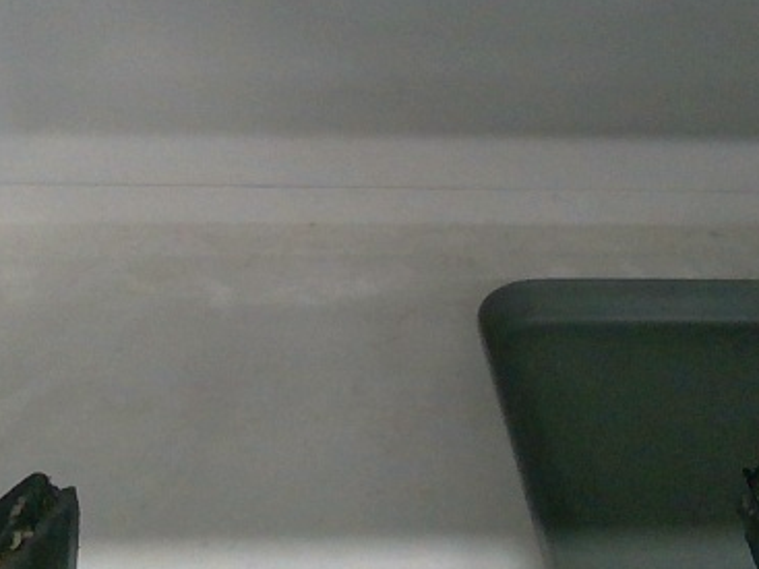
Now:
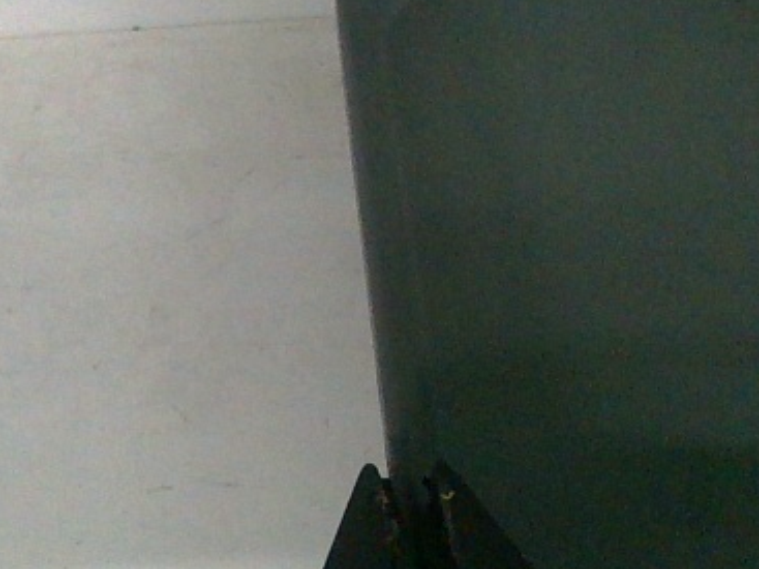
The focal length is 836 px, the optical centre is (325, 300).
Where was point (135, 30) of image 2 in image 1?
[313, 224]
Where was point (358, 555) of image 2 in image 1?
on the gripper
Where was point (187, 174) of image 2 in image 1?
[364, 311]
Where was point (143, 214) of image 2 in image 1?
[336, 332]
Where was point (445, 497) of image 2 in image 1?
on the gripper
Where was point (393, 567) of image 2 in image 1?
on the gripper
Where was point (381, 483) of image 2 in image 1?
on the gripper
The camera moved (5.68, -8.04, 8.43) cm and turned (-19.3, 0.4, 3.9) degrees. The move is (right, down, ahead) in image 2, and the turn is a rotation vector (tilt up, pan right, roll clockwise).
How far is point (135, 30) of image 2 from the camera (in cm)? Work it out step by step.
In image 1: (313, 224)
Lens distortion: small
Without the rotation = (313, 224) rotated by (19.3, -0.4, -3.9) degrees = (290, -79)
Disparity in x = 290 - 135 = 155 px
Pixels from centre = 290 - 325 = -35 px
Depth = (focal length * move right - pixels from centre * move ahead) / disparity = (836 * 5.68 - (-35) * 8.43) / 155 = (4748.48 - (-295.05)) / 155 = 5043.53 / 155 = 32.5 cm
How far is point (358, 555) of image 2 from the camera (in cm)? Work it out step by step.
In image 1: it moves with the camera, so can't triangulate
Estimated depth ≈ 8.0 cm
